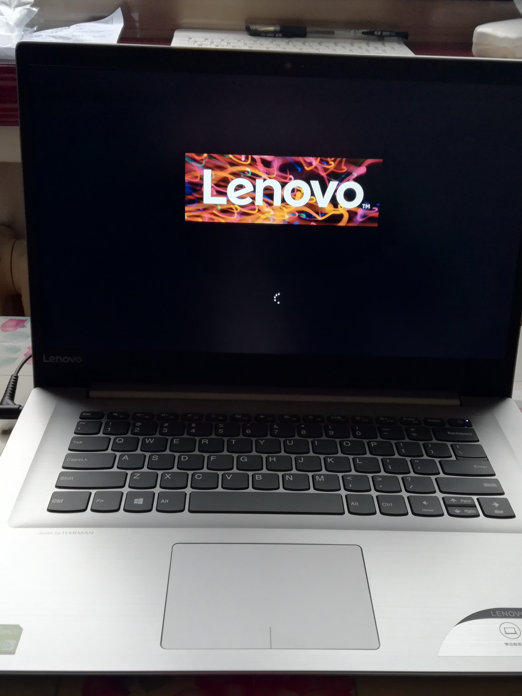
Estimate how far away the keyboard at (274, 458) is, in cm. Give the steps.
Edges: (63, 461), (491, 466)
True span ≈ 27.8 cm
Apparent span = √((491 - 63)² + (466 - 461)²) = 428 px
Focal length ≈ 720 px
Depth = focal length · true span / apparent span = 720 · 27.8 / 428 = 46.8 cm
